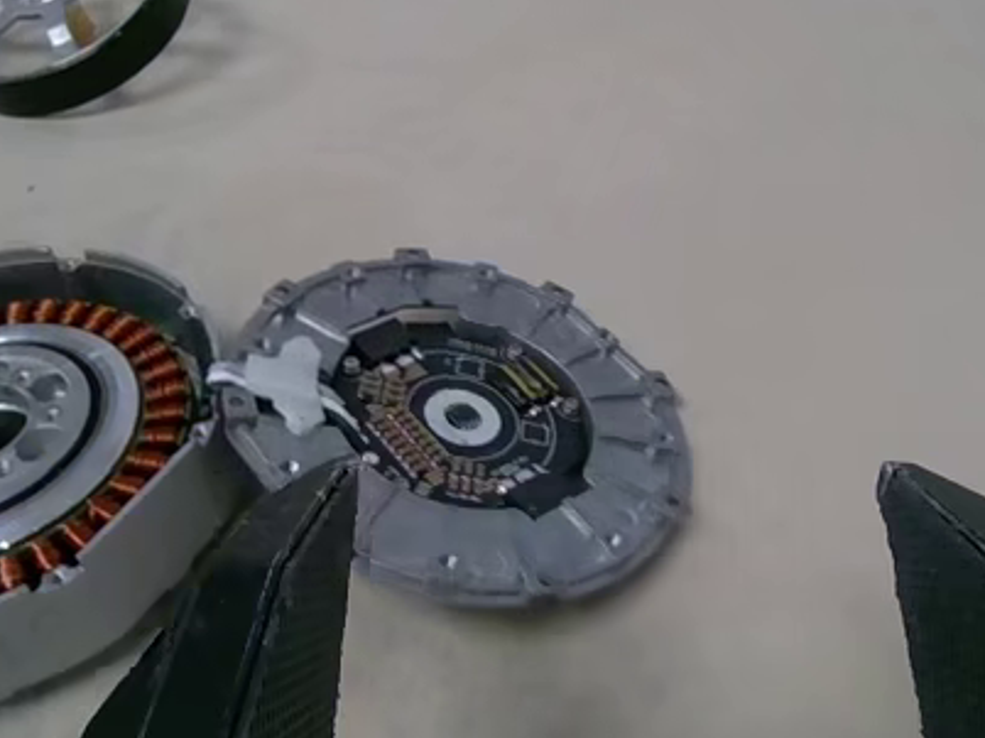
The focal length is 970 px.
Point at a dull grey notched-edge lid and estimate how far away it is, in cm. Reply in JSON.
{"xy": [491, 550], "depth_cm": 14.6}
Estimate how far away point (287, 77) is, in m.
0.29
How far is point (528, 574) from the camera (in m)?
0.14
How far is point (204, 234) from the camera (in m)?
0.23
